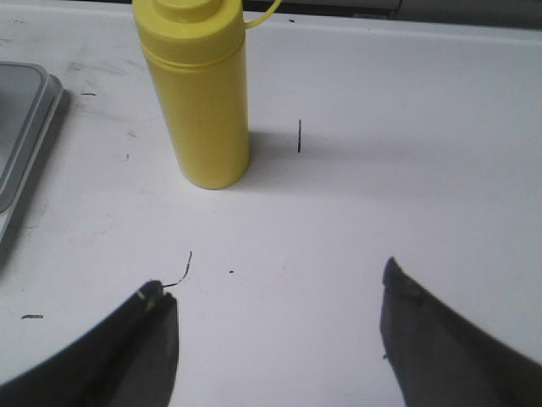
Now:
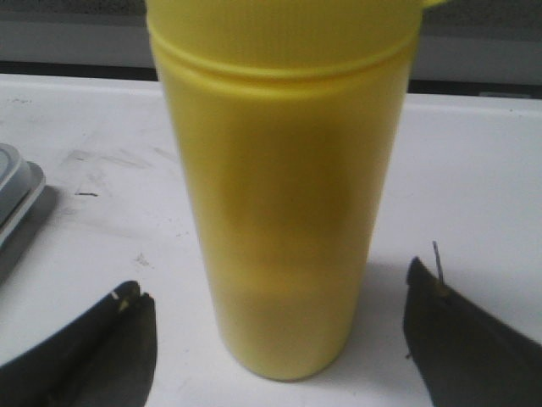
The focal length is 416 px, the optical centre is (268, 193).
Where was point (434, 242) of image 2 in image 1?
[299, 120]
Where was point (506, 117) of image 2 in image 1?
[364, 34]
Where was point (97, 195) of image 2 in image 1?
[95, 94]
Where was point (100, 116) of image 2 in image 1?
[83, 34]
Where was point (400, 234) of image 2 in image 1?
[282, 115]
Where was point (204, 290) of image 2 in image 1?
[170, 149]
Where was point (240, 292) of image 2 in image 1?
[186, 143]
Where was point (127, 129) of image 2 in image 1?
[105, 45]
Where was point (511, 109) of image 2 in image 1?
[368, 28]
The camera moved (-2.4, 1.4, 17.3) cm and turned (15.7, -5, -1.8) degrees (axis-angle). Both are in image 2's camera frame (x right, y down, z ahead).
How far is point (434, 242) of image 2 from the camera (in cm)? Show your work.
Match in image 1: (299, 120)
Lens distortion: small
Corrected for the turn = (299, 120) rotated by (-15.7, 5, 1.8) degrees = (336, 236)
Parallax in x = 336 − 434 = -98 px
Pixels from centre = 336 − 268 = 68 px
Depth = (focal length × move right − pixels from centre × move ahead) / parallax = (416 × (-2.4) − 68 × 17.3) / (-98) = (-998.4 − 1176.4) / (-98) = -2174.8 / (-98) = 22.2 cm
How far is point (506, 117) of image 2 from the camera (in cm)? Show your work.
Match in image 1: (364, 34)
Lens distortion: small
Corrected for the turn = (364, 34) rotated by (-15.7, 5, 1.8) degrees = (399, 156)
Parallax in x = 399 − 506 = -107 px
Pixels from centre = 399 − 268 = 131 px
Depth = (focal length × move right − pixels from centre × move ahead) / parallax = (416 × (-2.4) − 131 × 17.3) / (-107) = (-998.4 − 2266.3) / (-107) = -3264.7 / (-107) = 30.5 cm
